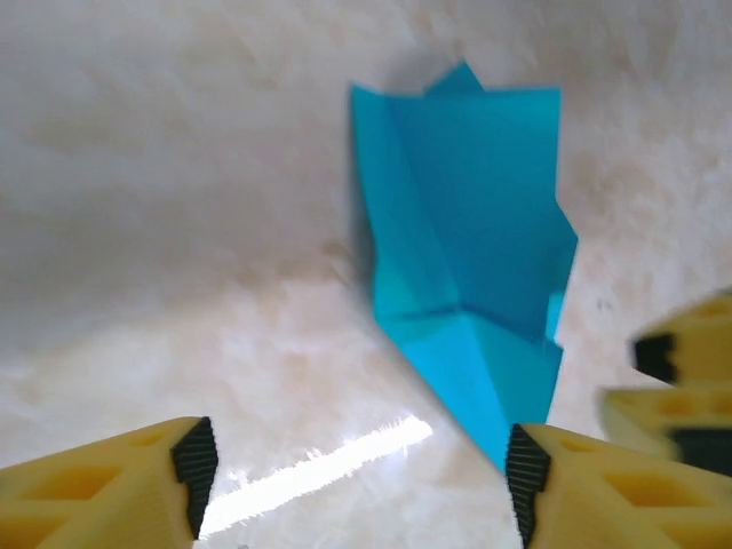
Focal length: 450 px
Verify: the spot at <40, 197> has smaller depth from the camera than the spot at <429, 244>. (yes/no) yes
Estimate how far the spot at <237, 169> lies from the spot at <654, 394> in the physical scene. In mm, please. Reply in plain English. That's roughly 157mm.
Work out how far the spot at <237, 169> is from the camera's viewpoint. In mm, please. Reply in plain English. Somewhere near 169mm.
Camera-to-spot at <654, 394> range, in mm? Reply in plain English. The camera is 132mm from the spot at <654, 394>.
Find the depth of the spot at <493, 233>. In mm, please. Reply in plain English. About 189mm.
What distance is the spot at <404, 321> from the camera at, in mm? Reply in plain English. Maybe 196mm.
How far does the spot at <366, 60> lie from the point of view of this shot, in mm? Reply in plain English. It's about 194mm away.
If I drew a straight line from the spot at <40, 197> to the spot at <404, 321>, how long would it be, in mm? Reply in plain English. About 140mm apart.
